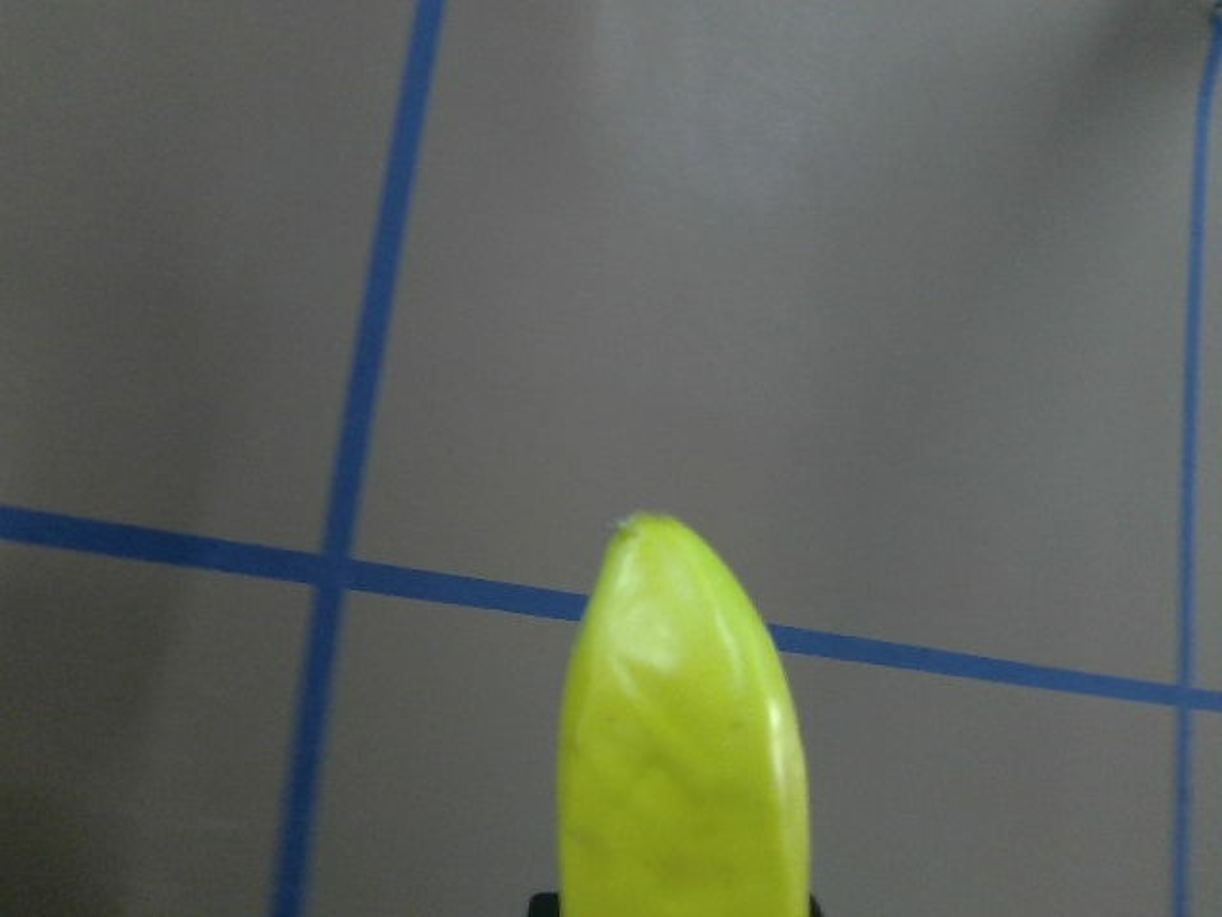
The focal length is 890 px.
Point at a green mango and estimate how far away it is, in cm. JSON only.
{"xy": [684, 812], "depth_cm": 12.3}
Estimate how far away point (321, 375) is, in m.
0.303
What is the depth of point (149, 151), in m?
0.287
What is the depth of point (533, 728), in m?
0.323
